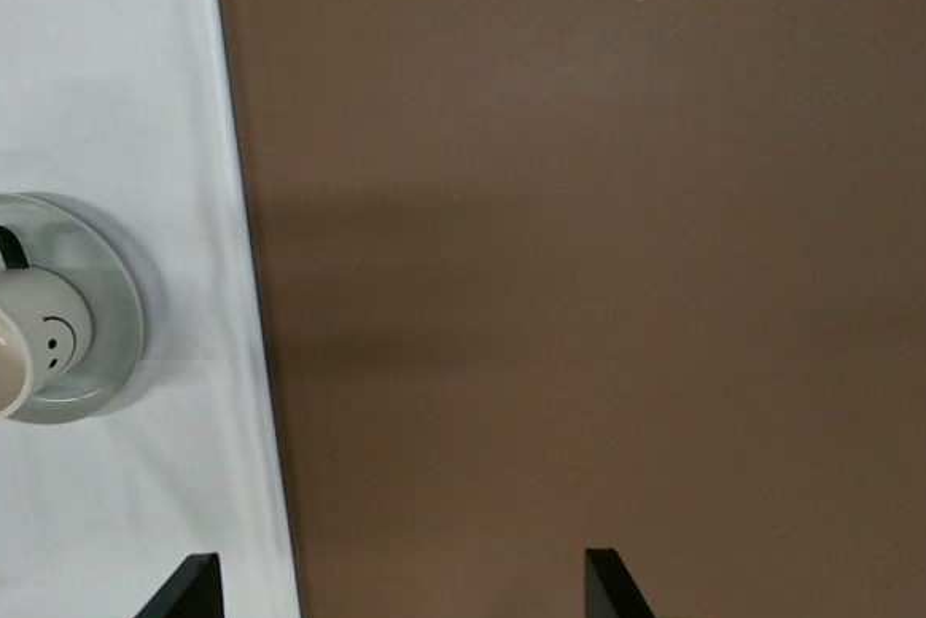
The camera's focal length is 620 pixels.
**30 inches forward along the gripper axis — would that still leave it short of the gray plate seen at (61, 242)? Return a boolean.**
false

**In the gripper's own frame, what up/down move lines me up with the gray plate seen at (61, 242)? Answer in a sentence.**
The gripper's vertical error to the gray plate seen at (61, 242), expressed in its own frame, is 3.8 inches up.

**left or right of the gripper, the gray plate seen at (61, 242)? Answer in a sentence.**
Compared with the jaws, the gray plate seen at (61, 242) is off to the left.

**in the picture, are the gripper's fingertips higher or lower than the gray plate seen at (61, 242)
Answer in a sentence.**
The gripper's fingertips are lower in the picture.

